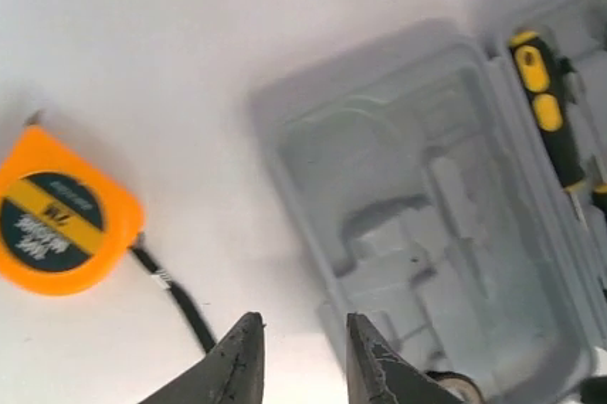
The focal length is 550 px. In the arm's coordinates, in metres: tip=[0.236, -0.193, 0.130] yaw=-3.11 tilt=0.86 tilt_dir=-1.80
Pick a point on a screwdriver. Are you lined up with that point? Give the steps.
Screwdriver: pixel (539, 71)
Spot straight below the gripper: (233, 286)
Error right in the image ≈ 0.150 m
Error up in the image ≈ 0.105 m
Image right, in the arm's axes = (cos(yaw), sin(yaw)) = (cos(-3.11), sin(-3.11)) = (-1.000, -0.032)
Image up, in the arm's axes = (-sin(yaw), cos(yaw)) = (0.032, -1.000)
Move = error right × image right + error up × image up = 0.150 × (-1.000, -0.032) + 0.105 × (0.032, -1.000) = (-0.147, -0.110) m
New position = tip + move = (0.236, -0.193) + (-0.147, -0.110) = (0.089, -0.303) m
Length of the move = √((-0.147)² + (-0.110)²) = 0.184 m
Lined up (within 0.02 m)? 0.184 ≥ 0.02, so no
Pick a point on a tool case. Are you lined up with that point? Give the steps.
Tool case: pixel (429, 206)
Spot straight below the gripper: (233, 286)
Error right in the image ≈ 0.095 m
Error up in the image ≈ 0.038 m
Image right, in the arm's axes = (cos(yaw), sin(yaw)) = (cos(-3.11), sin(-3.11)) = (-1.000, -0.032)
Image up, in the arm's axes = (-sin(yaw), cos(yaw)) = (0.032, -1.000)
Move = error right × image right + error up × image up = 0.095 × (-1.000, -0.032) + 0.038 × (0.032, -1.000) = (-0.094, -0.041) m
New position = tip + move = (0.236, -0.193) + (-0.094, -0.041) = (0.142, -0.234) m
Length of the move = √((-0.094)² + (-0.041)²) = 0.103 m
Lined up (within 0.02 m)? 0.103 ≥ 0.02, so no
